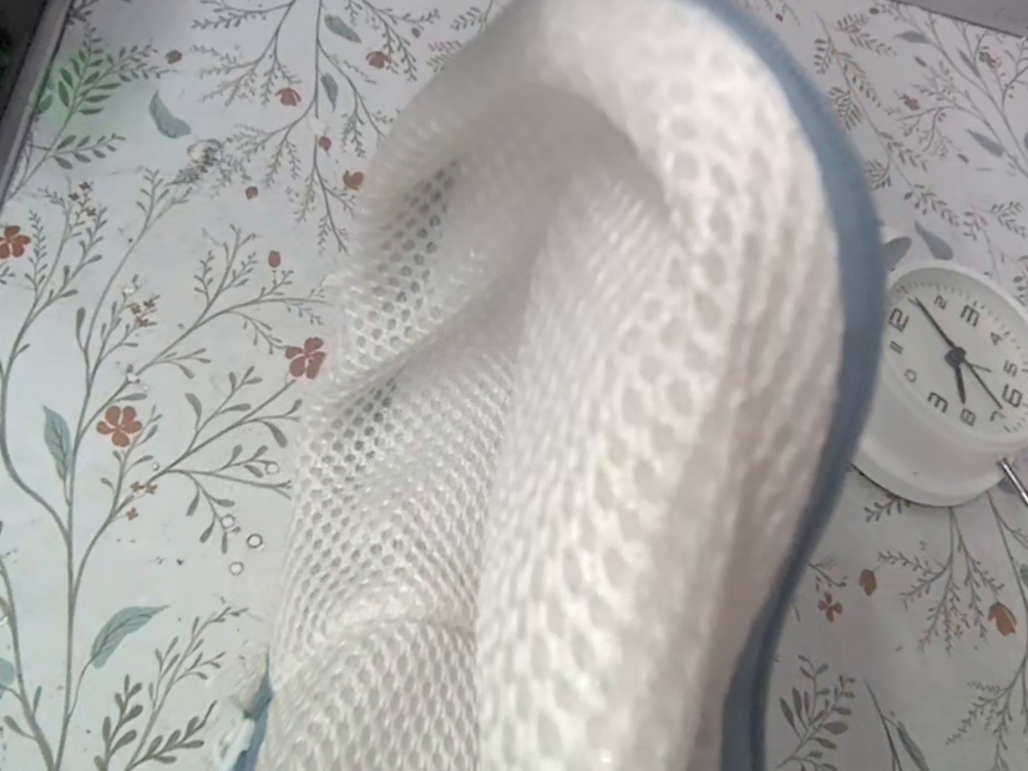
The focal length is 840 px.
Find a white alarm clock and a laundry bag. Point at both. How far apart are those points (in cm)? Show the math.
White alarm clock: at (968, 361), depth ≈ 42.5 cm
Laundry bag: at (495, 750), depth ≈ 8.6 cm
Offset across the image ≈ 22.3 cm
Depth offset = 42.5 − 8.6 = 33.9 cm
Total distance = √(offset across the image² + depth offset²) = √(22.3² + 33.9²) = 40.6 cm
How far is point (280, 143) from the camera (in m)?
0.42
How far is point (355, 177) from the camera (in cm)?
42.0
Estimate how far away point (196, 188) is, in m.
0.39
